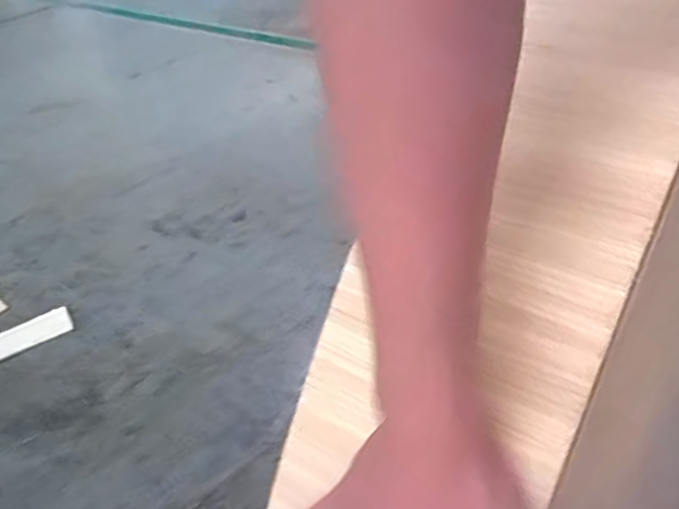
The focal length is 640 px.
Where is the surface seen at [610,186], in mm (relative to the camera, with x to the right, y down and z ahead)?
(136, -34, 320)

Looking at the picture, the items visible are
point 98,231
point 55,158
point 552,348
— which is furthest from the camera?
point 55,158

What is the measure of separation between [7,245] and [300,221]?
52.7cm

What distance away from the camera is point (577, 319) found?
31.1 cm

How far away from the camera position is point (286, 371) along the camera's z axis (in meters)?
0.787

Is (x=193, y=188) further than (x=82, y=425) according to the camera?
Yes

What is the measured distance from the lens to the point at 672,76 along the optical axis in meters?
0.321

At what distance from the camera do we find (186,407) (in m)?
0.750

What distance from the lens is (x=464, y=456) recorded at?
27.9 centimetres

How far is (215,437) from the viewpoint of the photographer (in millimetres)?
717

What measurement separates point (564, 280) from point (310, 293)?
612mm

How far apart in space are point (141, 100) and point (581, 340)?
1.493 meters

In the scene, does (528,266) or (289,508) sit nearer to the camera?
(528,266)

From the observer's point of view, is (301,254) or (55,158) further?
(55,158)

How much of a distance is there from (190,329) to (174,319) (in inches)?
1.72

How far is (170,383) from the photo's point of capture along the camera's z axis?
781 millimetres

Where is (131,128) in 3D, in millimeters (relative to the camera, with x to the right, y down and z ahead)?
(-467, -284, 1447)

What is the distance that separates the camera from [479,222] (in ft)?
0.875

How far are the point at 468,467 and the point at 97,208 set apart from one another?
102.3cm

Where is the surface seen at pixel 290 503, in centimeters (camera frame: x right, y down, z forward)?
(-3.0, 15.5, 40.0)

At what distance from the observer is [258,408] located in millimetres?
741

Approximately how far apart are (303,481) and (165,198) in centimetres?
86.0

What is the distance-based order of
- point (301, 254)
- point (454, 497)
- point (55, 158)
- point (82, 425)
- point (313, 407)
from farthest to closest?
point (55, 158), point (301, 254), point (82, 425), point (313, 407), point (454, 497)
